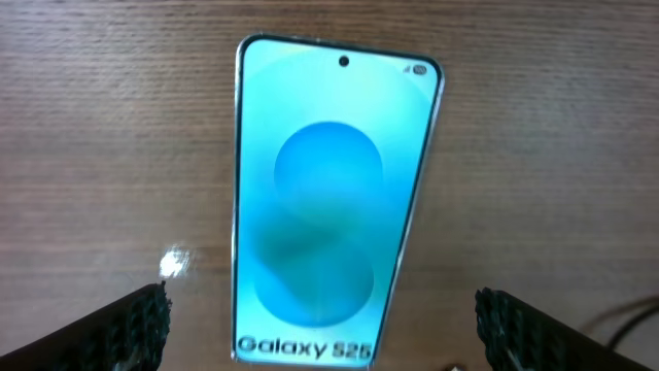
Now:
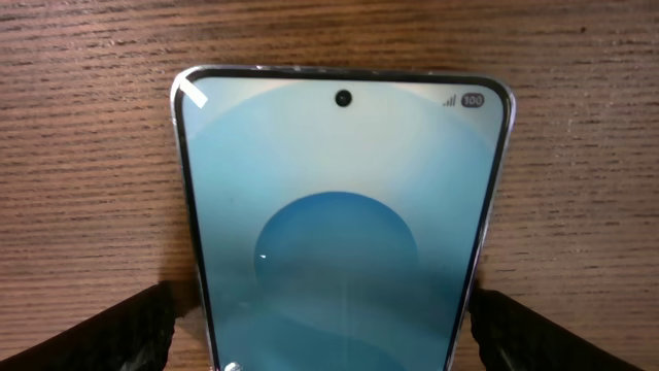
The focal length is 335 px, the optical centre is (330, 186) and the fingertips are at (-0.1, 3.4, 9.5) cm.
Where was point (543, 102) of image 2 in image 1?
[453, 70]
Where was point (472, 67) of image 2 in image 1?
[409, 44]
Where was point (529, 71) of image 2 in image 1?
[444, 49]
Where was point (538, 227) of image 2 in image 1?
[455, 157]
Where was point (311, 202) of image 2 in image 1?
[317, 128]
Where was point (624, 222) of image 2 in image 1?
[508, 155]
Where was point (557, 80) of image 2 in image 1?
[461, 56]
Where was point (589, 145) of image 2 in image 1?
[483, 101]
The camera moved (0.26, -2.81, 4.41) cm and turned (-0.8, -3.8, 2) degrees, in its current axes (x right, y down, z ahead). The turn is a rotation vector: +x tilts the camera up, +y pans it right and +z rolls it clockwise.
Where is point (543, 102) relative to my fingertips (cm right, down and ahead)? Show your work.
Match in image 1: (453, 70)
Lens distortion: small
With the camera's turn undone = (453, 70) rotated by (0.8, 3.8, -2) degrees = (475, 57)
Disparity in x = 475 - 543 = -68 px
Pixels from centre = 475 - 330 = 145 px
Depth = (focal length * move right - pixels from centre * move ahead) / disparity = (335 * 0.26 - 145 * 4.41) / (-68) = (87.1 - 639.45) / (-68) = -552.35 / (-68) = 8.1 cm
Right of the camera = (x - centre x) * depth / focal length = (543 - 330) * 8.1 / 335 = 5.2 cm
Down from the camera = (y - centre y) * depth / focal length = (102 - 186) * 8.1 / 335 = -2.0 cm
Offset = (right, down, depth) - fingertips = (5.2, -2.0, 8.1) - (-0.1, 3.4, 9.5) = (5.3, -5.4, -1.4) cm
Between the fingers? no
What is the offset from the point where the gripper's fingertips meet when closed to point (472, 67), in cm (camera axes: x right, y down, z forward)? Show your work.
Match in image 1: (409, 44)
Lens distortion: small
With the camera's turn undone = (409, 44) rotated by (0.8, 3.8, -2) degrees = (428, 33)
Disparity in x = 428 - 472 = -44 px
Pixels from centre = 428 - 330 = 98 px
Depth = (focal length * move right - pixels from centre * move ahead) / disparity = (335 * 0.26 - 98 * 4.41) / (-44) = (87.1 - 432.18) / (-44) = -345.08 / (-44) = 7.8 cm
Right of the camera = (x - centre x) * depth / focal length = (472 - 330) * 7.8 / 335 = 3.3 cm
Down from the camera = (y - centre y) * depth / focal length = (67 - 186) * 7.8 / 335 = -2.8 cm
Offset = (right, down, depth) - fingertips = (3.3, -2.8, 7.8) - (-0.1, 3.4, 9.5) = (3.4, -6.2, -1.7) cm
Between the fingers? no
